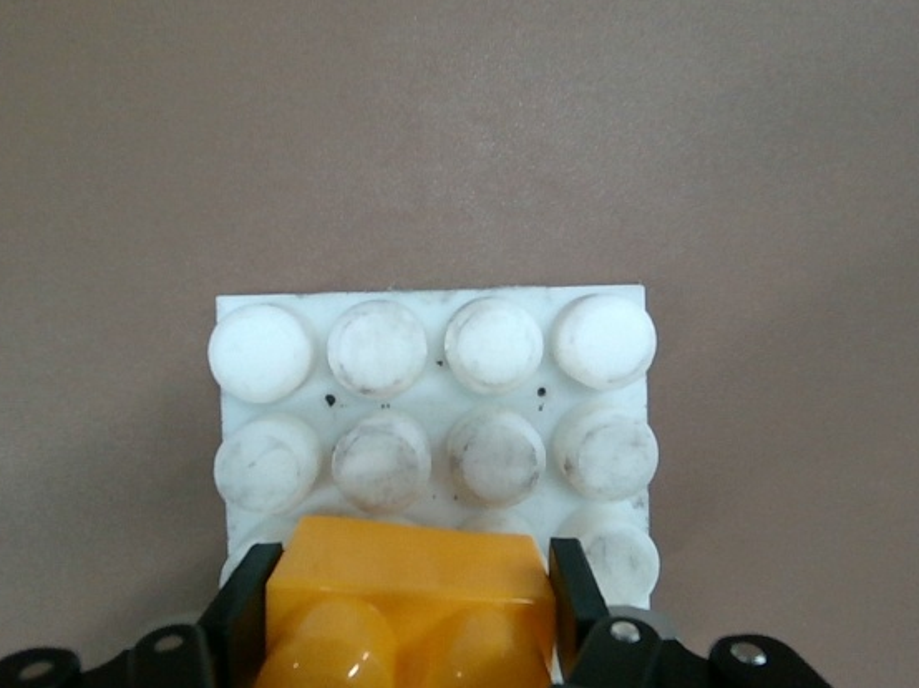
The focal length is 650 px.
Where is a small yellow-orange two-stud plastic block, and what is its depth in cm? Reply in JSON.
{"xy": [392, 620], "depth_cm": 13.5}
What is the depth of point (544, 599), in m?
0.14
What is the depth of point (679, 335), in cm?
20.1
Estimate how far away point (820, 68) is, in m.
0.20
